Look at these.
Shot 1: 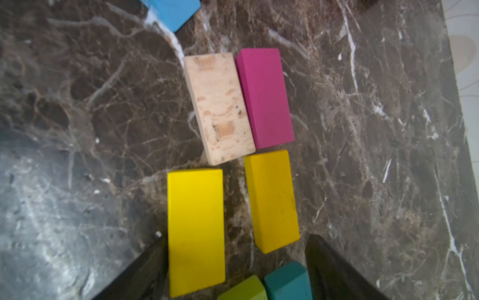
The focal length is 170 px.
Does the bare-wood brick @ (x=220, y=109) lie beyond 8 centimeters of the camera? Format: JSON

{"answer": true}

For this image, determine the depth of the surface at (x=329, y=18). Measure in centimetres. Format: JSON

{"answer_cm": 15.3}

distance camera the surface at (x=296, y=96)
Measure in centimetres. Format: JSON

{"answer_cm": 13.8}

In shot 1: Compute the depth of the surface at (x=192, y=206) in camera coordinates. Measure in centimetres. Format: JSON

{"answer_cm": 9.1}

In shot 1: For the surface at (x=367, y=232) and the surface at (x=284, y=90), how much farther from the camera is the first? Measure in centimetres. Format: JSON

{"answer_cm": 4.5}

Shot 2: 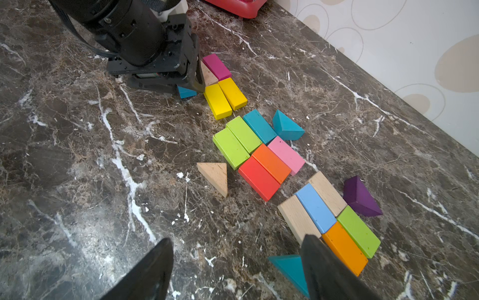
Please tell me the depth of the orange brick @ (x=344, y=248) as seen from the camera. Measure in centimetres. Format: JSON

{"answer_cm": 22.4}

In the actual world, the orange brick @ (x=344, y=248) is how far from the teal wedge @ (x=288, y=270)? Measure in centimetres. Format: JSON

{"answer_cm": 9.2}

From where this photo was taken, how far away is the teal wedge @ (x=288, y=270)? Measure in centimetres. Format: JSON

{"answer_cm": 19.1}

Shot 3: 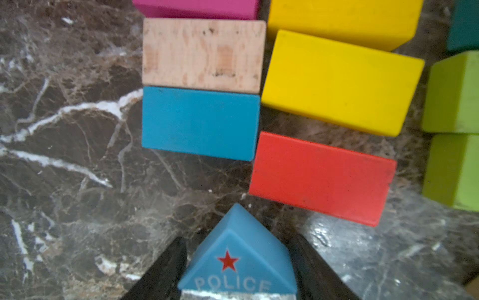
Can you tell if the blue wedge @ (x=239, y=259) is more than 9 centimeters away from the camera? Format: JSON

{"answer": false}

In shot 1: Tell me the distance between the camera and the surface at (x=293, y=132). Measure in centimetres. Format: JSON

{"answer_cm": 13.5}

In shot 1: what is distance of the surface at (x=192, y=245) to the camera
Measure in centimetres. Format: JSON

{"answer_cm": 9.1}

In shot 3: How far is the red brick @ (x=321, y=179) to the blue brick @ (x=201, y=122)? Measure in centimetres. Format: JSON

{"answer_cm": 6.2}

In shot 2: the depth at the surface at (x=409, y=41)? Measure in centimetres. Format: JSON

{"answer_cm": 37.5}

